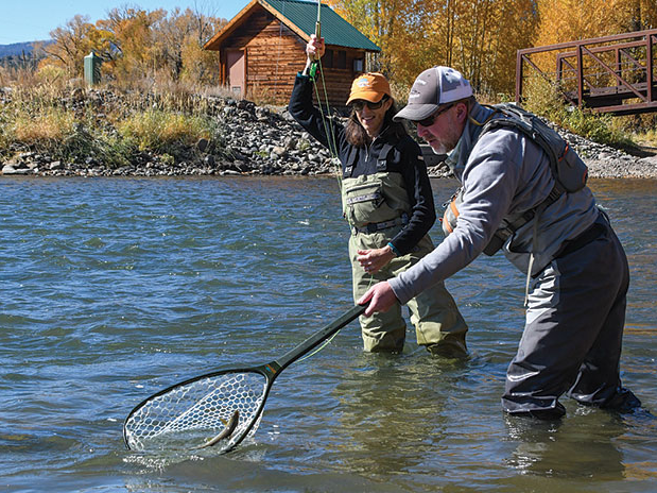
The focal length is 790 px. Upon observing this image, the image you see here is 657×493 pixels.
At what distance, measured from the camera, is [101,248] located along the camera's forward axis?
37.8 ft

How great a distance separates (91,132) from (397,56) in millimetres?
24040

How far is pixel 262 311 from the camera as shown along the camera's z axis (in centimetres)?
788

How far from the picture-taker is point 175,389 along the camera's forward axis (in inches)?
160

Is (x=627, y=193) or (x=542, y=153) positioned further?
(x=627, y=193)

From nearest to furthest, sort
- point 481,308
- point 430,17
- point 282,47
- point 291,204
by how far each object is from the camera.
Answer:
point 481,308 < point 291,204 < point 282,47 < point 430,17

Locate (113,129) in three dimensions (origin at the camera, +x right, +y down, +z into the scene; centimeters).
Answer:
(-697, -379, 2557)

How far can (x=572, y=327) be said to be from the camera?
12.4ft

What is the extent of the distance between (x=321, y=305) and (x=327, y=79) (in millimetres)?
28763

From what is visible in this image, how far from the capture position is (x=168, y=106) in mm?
26658

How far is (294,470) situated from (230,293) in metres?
4.91

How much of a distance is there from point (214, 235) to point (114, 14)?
53.7 meters

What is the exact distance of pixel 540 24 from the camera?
140 feet

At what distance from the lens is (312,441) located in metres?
4.38

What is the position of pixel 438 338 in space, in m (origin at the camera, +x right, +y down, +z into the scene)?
(0.79, 0.66, 5.62)

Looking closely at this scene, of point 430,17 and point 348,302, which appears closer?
point 348,302

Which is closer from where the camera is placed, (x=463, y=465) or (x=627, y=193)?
(x=463, y=465)

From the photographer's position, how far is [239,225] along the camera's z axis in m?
14.1

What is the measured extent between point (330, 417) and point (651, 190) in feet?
57.4

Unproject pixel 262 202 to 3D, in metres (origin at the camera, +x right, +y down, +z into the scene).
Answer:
(-1.47, -0.99, 17.67)

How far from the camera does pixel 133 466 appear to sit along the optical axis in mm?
3972

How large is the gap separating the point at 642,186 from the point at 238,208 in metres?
11.7

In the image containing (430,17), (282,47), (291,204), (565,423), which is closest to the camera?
(565,423)
